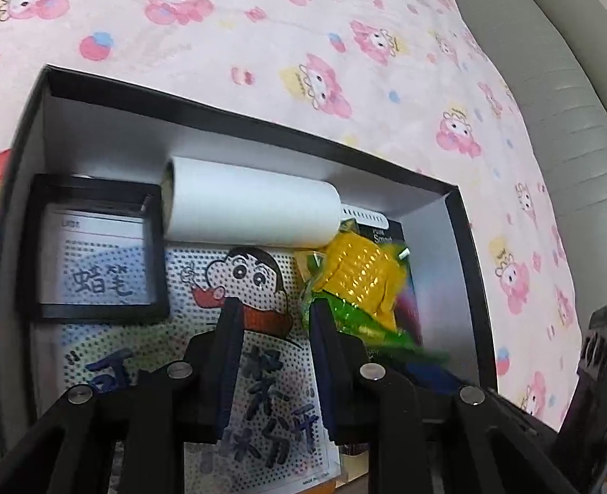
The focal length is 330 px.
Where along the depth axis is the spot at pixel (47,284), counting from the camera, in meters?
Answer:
0.121 m
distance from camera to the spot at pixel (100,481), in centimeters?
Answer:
5.1 cm
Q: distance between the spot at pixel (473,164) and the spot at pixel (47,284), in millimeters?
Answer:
478 mm
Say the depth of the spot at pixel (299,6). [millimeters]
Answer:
352 mm
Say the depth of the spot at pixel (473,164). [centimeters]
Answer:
41.0 cm
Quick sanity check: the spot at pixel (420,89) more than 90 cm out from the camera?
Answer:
no
